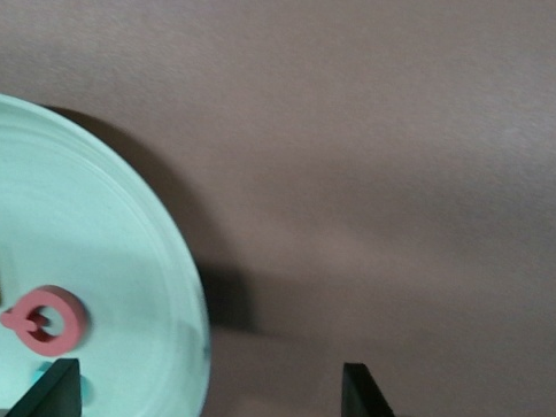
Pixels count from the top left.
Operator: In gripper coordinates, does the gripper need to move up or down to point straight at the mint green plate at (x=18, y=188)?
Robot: Up
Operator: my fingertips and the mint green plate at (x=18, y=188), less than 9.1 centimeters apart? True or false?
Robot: False
